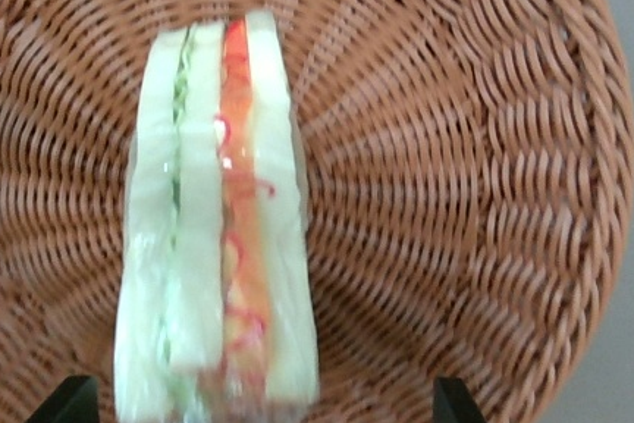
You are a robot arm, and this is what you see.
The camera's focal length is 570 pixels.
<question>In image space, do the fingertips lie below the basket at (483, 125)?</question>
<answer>yes</answer>
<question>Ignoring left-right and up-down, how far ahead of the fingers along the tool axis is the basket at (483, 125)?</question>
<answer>8.7 centimeters</answer>
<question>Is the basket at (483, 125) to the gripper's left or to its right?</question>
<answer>right</answer>
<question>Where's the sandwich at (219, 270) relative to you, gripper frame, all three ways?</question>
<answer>left by 1.1 centimeters, up by 3.8 centimeters, back by 1.4 centimeters</answer>
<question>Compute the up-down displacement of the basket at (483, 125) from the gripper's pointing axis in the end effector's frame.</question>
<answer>up by 7.2 centimeters</answer>
